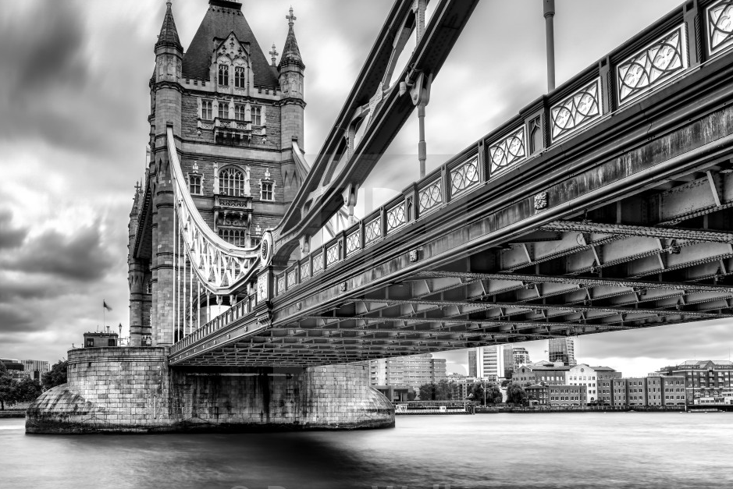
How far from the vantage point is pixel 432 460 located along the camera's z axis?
3470 centimetres

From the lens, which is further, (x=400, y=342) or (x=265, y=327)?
(x=400, y=342)

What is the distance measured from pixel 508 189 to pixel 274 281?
16.3 metres

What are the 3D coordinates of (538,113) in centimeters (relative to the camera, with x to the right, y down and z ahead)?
(220, -168, 1078)

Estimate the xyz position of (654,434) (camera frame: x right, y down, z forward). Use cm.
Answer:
(2182, 1443, 6374)

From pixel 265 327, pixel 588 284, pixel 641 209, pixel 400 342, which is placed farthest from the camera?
pixel 400 342

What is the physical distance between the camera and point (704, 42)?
7.97 metres

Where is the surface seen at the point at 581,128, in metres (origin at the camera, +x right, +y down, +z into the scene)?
(2.54, -1.38, 9.95)

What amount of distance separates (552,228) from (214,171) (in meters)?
53.5

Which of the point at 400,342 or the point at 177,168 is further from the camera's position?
the point at 177,168

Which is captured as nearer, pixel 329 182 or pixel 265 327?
pixel 329 182

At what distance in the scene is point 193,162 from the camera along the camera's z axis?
63.1 meters

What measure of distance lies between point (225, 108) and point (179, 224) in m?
10.1

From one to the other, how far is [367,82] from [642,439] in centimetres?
4374

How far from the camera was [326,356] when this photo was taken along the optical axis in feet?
136

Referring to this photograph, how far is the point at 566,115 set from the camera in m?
10.3

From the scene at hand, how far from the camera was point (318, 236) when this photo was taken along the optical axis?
190ft

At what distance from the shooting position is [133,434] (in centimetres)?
4861

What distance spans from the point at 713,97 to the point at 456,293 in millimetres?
13604

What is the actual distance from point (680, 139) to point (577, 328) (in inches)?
740

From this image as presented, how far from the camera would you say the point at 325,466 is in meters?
31.3

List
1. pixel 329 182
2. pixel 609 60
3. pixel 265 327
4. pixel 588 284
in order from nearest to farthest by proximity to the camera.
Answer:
pixel 609 60
pixel 588 284
pixel 329 182
pixel 265 327

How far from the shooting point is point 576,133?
10034 mm
